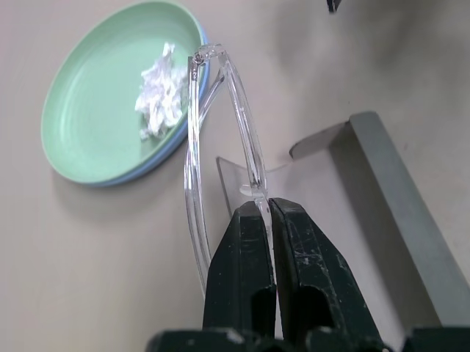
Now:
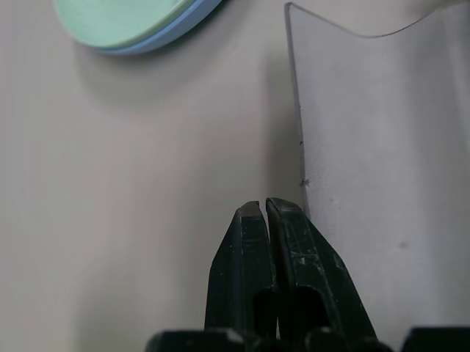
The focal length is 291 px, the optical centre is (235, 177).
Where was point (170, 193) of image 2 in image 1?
[142, 275]
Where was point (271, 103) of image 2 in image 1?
[212, 196]
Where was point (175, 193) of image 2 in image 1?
[146, 274]
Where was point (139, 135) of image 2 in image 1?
[111, 231]
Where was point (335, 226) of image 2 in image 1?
hidden
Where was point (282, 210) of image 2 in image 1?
on the gripper
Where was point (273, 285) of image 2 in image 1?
on the gripper
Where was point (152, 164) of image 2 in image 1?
[123, 254]
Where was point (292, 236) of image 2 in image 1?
on the gripper
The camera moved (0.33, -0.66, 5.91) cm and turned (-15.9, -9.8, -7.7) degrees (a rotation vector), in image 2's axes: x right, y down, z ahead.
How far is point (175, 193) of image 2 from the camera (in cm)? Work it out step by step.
Same point in image 1: (146, 274)
Lens distortion: small
Without the rotation = (146, 274) rotated by (15.9, 9.8, 7.7) degrees = (195, 180)
Shift in x = 195 − 175 = 20 px
Pixels from centre = 195 − 235 = -40 px
Depth = (focal length × move right − pixels from centre × move ahead) / shift = (291 × 0.33 − (-40) × 5.91) / 20 = (96.03 − (-236.4)) / 20 = 332.43 / 20 = 16.6 cm
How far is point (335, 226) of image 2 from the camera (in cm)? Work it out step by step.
Same point in image 1: hidden, so can't triangulate
Depth ≈ 11.2 cm
